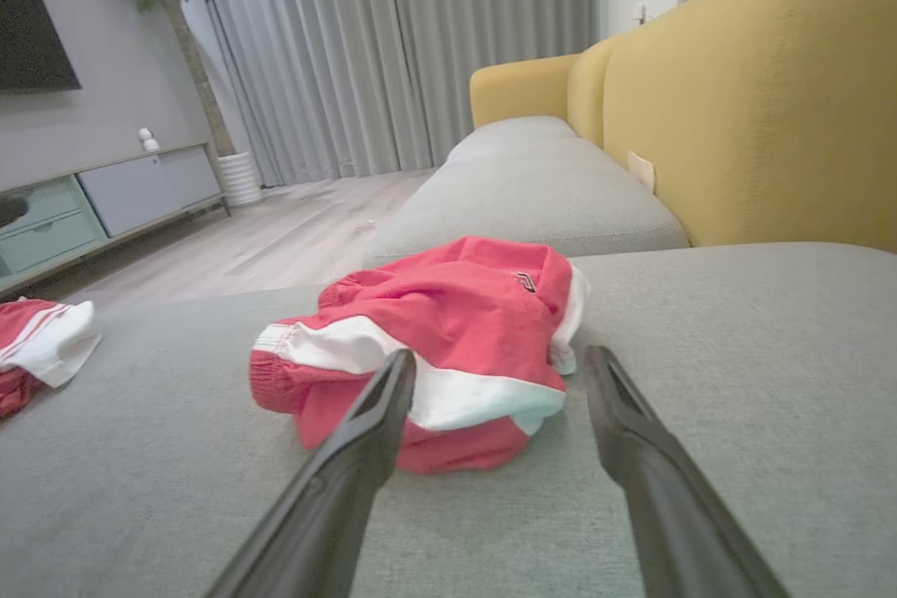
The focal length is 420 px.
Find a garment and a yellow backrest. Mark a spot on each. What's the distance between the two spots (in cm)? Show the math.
Garment: pixel (475, 303), depth ≈ 22.3 cm
Yellow backrest: pixel (798, 98), depth ≈ 47.8 cm
Offset across the image ≈ 45.2 cm
Depth offset = 47.8 − 22.3 = 25.5 cm
Straight-line distance = √(offset across the image² + depth offset²) = √(45.2² + 25.5²) = 51.9 cm
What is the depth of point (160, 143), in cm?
276.7
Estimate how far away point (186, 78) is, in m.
2.974
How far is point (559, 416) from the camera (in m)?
0.239
